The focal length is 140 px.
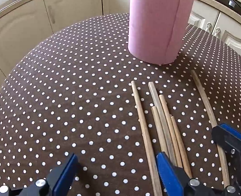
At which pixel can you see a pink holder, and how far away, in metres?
(158, 26), 0.145 metres

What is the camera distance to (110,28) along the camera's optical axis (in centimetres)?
27.0

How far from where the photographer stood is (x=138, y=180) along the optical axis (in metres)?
0.114

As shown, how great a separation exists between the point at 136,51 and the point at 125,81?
0.054 metres

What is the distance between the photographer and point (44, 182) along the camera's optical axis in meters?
0.063

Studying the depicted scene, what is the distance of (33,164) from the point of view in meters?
0.118

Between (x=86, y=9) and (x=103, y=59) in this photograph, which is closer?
(x=103, y=59)

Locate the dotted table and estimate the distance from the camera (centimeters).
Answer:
(70, 104), 16.2 centimeters

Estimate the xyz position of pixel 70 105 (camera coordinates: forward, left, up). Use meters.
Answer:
(0.161, 0.060, -0.008)

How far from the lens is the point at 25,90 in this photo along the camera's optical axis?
0.178 metres

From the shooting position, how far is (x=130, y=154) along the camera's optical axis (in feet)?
0.422

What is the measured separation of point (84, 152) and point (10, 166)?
0.101 meters

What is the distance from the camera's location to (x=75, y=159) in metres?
0.107

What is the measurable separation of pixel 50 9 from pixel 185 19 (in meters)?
0.870

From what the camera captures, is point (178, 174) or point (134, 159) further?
point (134, 159)

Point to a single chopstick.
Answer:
(205, 104)

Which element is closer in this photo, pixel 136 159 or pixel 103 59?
pixel 136 159

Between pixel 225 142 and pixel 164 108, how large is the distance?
0.272 feet

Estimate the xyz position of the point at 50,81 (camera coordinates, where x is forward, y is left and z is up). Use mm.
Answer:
(185, 103, 27)

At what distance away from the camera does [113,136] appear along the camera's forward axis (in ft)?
0.457
